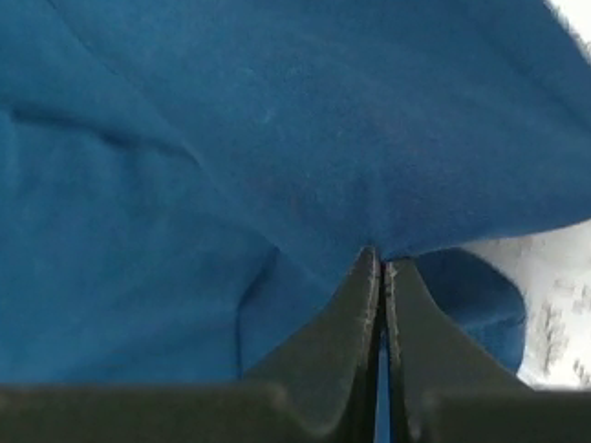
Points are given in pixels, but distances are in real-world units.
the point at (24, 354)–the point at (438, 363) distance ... 24.9 cm
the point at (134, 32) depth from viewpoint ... 24.3 cm
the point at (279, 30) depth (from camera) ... 23.3 cm
